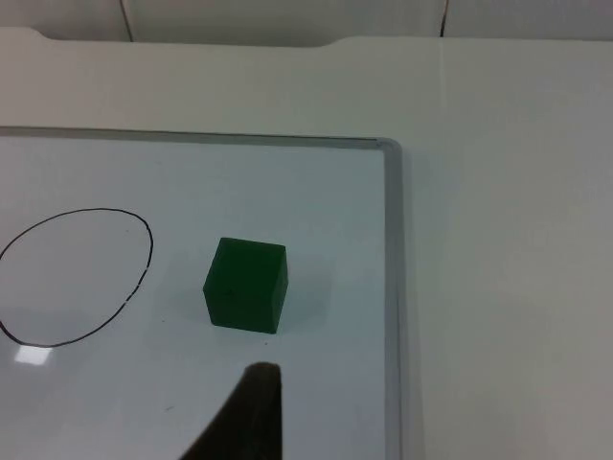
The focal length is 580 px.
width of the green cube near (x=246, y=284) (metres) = 0.062
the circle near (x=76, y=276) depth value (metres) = 0.474
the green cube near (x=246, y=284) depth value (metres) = 0.399
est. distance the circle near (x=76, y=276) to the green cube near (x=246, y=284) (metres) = 0.163
